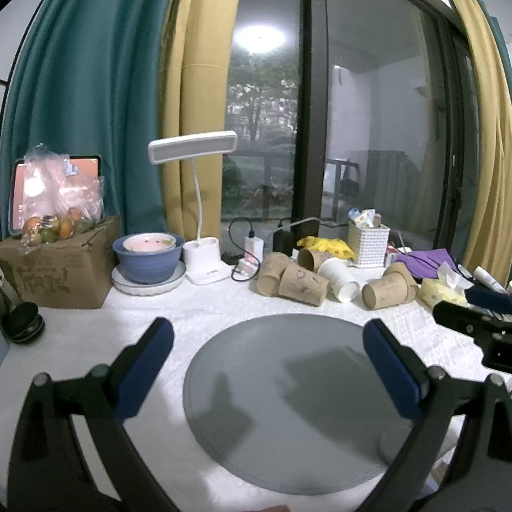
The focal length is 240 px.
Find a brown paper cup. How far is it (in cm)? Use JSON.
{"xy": [301, 285], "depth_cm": 45.5}
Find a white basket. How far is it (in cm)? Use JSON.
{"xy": [367, 244], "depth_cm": 62.8}
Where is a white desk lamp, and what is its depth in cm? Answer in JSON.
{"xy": [201, 253], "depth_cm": 54.9}
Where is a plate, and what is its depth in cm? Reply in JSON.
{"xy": [133, 288], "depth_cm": 43.1}
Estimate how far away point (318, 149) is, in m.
0.66
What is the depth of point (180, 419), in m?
0.21
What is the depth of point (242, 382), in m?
0.28
